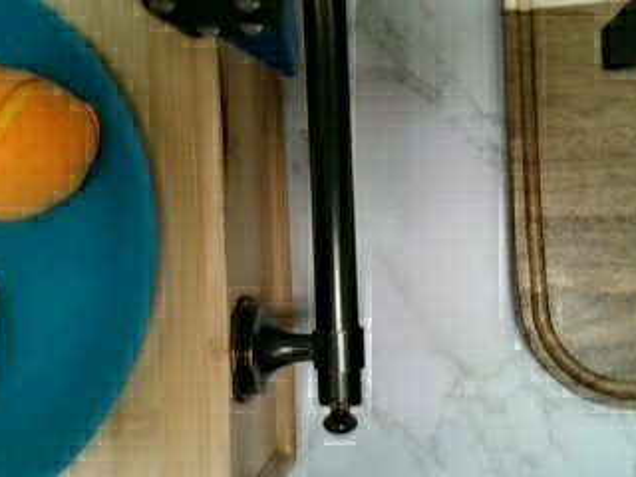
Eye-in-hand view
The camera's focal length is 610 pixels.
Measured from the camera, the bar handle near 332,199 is 0.29 metres away.
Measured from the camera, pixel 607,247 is 0.34 metres away.
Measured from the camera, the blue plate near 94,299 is 0.26 metres away.
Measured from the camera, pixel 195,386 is 0.26 metres away.
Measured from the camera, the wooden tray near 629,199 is 0.34 metres away.
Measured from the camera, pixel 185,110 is 0.26 metres away.
